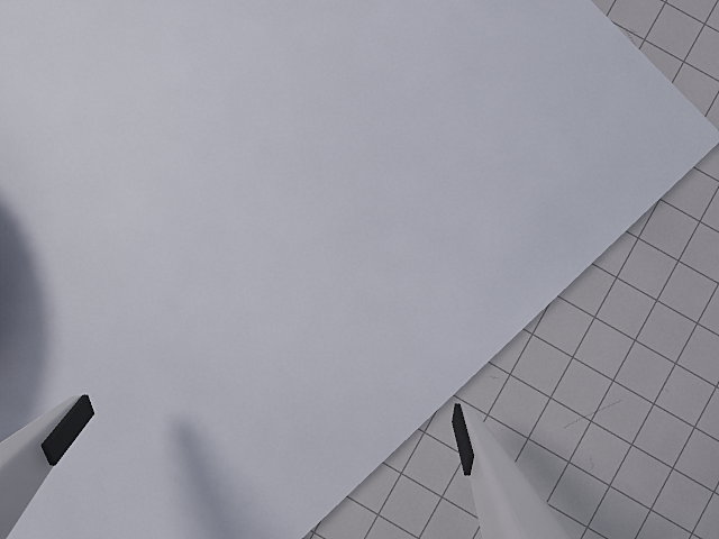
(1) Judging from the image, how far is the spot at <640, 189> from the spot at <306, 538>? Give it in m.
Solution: roughly 0.164 meters
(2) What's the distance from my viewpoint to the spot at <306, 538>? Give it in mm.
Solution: It's 141 millimeters away.
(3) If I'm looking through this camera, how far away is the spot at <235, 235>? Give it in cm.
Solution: About 14.3 centimeters from the camera.
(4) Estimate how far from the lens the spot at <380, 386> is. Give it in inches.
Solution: It's roughly 5.5 inches from the lens.
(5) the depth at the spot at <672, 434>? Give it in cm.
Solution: The depth is 14.3 centimeters.
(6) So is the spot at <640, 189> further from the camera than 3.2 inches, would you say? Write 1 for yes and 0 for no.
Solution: 1
